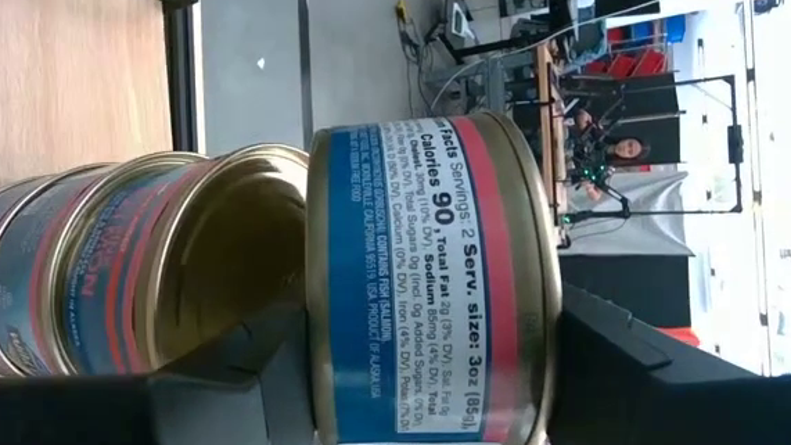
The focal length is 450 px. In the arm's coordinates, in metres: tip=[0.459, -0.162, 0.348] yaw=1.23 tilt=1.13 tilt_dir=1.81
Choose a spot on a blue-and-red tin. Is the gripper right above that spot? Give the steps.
Blue-and-red tin: pixel (431, 286)
Going straight down, the gripper lands at: (18, 278)
Offset right in the image ≈ -0.027 m, ignoring height (the point only appears right of the landing spot because of the viewpoint)
Offset up in the image ≈ -0.001 m
Image right, in the arm's axes = (cos(yaw), sin(yaw)) = (cos(1.23), sin(1.23)) = (0.334, 0.942)
Image up, in the arm's axes = (-sin(yaw), cos(yaw)) = (-0.942, 0.334)
Move = offset right × image right + offset up × image up = -0.027 × (0.334, 0.942) + (-0.001) × (-0.942, 0.334) = (-0.008, -0.026) m
New position = tip + move = (0.459, -0.162) + (-0.008, -0.026) = (0.451, -0.188) m
Length of the move = √((-0.008)² + (-0.026)²) = 0.027 m
Lined up (within 0.02 m)? 0.027 ≥ 0.02, so no
